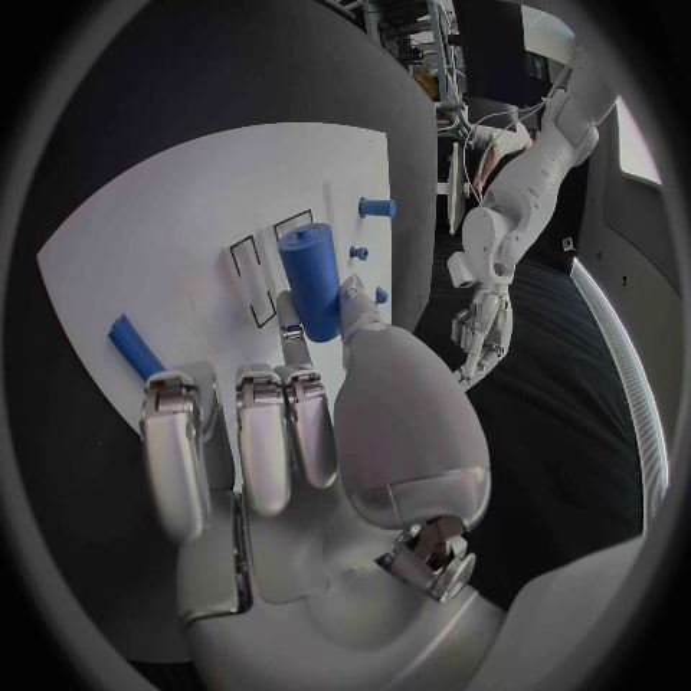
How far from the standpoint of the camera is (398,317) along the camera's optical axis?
471 mm

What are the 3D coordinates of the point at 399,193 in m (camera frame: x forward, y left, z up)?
(0.330, -0.117, 0.241)

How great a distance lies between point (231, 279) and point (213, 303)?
0.76 inches

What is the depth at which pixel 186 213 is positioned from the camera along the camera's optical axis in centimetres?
9.2

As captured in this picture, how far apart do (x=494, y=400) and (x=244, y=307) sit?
1.016 m

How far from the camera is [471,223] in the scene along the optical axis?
26.1 cm

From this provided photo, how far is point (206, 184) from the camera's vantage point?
9.6 cm

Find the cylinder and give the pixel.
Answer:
[314, 281]

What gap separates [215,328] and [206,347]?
0.044 feet

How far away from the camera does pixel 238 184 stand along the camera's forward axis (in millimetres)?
114

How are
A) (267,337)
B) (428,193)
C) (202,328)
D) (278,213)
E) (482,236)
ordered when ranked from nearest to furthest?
(202,328), (278,213), (267,337), (482,236), (428,193)

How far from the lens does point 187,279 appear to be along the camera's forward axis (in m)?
0.105

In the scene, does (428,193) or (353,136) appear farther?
(428,193)

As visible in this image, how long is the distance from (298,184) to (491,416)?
3.177 ft

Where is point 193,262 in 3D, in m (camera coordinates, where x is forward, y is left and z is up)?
(0.105, 0.099, 0.045)

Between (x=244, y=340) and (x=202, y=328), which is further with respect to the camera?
(x=244, y=340)

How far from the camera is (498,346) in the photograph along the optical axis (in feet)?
0.922

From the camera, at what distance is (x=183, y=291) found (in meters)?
0.104
